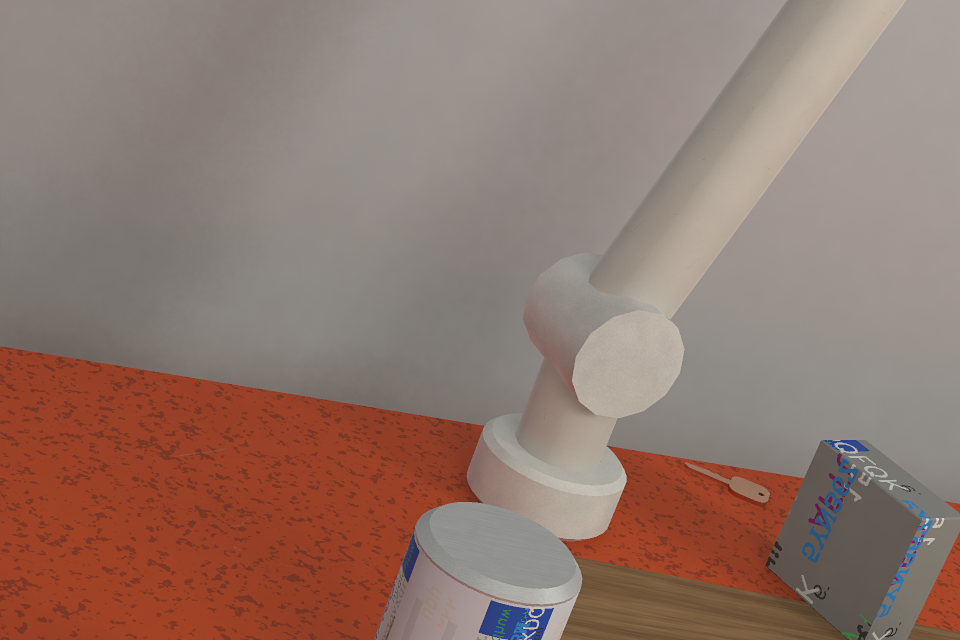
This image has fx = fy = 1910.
Compare the depth of the spot at (640, 326) and the key near (736, 486); which is closer to the camera? -> the spot at (640, 326)
How far is the spot at (568, 263) from where the picture was taken (centimeters)? Spell it out. -> one hundred one centimetres
Depth reading at the spot at (266, 311) (centimeters)? Spell it out. -> one hundred twenty-one centimetres
